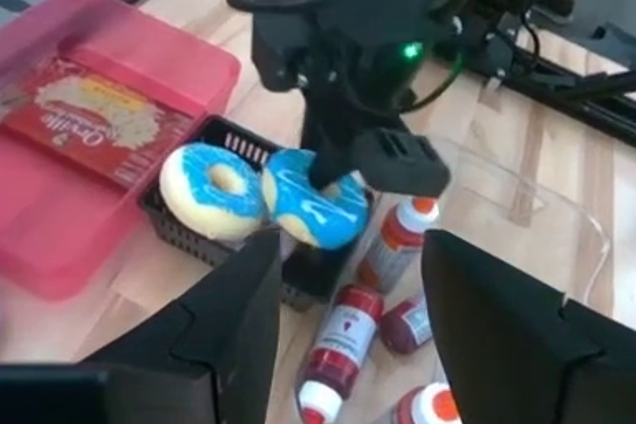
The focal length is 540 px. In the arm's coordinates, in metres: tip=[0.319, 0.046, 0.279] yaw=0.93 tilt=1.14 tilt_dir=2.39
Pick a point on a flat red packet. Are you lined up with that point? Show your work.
Flat red packet: at (83, 108)
Spot straight below the gripper: below the image
Gap right in the image ≈ -0.158 m
Gap up in the image ≈ 0.307 m
Image right, in the arm's axes = (cos(yaw), sin(yaw)) = (cos(0.93), sin(0.93)) = (0.598, 0.802)
Image up, in the arm's axes = (-sin(yaw), cos(yaw)) = (-0.802, 0.598)
Move = gap right × image right + gap up × image up = -0.158 × (0.598, 0.802) + 0.307 × (-0.802, 0.598) = (-0.341, 0.057) m
New position = tip + move = (0.319, 0.046) + (-0.341, 0.057) = (-0.022, 0.103) m
Length of the move = √((-0.341)² + 0.057²) = 0.346 m
Lined up (within 0.02 m)? 0.346 ≥ 0.02, so no
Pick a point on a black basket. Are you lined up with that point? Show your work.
Black basket: at (176, 234)
Spot straight below the gripper: below the image
Gap right in the image ≈ -0.054 m
Gap up in the image ≈ 0.182 m
Image right, in the arm's axes = (cos(yaw), sin(yaw)) = (cos(0.93), sin(0.93)) = (0.598, 0.802)
Image up, in the arm's axes = (-sin(yaw), cos(yaw)) = (-0.802, 0.598)
Move = gap right × image right + gap up × image up = -0.054 × (0.598, 0.802) + 0.182 × (-0.802, 0.598) = (-0.178, 0.066) m
New position = tip + move = (0.319, 0.046) + (-0.178, 0.066) = (0.141, 0.112) m
Length of the move = √((-0.178)² + 0.066²) = 0.190 m
Lined up (within 0.02 m)? 0.190 ≥ 0.02, so no
